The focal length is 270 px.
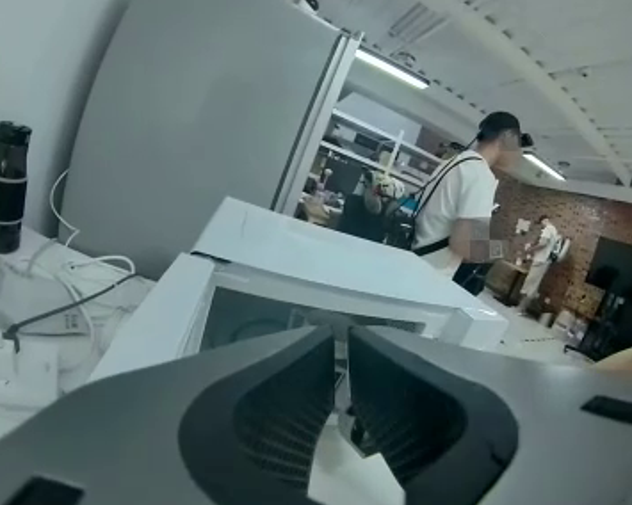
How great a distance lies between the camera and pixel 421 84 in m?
2.445

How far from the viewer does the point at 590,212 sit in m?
3.167

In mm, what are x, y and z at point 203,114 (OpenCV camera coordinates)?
(-261, -298, 536)

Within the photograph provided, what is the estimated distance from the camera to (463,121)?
11.635 ft

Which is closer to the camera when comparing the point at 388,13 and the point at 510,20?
the point at 510,20

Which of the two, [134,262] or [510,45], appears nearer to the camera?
[134,262]

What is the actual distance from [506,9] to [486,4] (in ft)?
0.554

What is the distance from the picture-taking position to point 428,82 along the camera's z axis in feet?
7.981

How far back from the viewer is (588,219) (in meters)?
3.202

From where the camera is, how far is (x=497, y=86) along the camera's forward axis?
2.382m

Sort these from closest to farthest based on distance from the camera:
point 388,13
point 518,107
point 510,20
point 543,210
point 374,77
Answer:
point 510,20 → point 388,13 → point 518,107 → point 374,77 → point 543,210

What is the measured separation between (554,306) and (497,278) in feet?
4.369

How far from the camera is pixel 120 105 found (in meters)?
0.476

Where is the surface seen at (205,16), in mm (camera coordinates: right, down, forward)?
(-267, -506, 439)

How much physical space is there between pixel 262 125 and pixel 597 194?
5380 mm

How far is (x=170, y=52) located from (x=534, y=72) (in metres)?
2.978

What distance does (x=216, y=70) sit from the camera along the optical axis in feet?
1.640
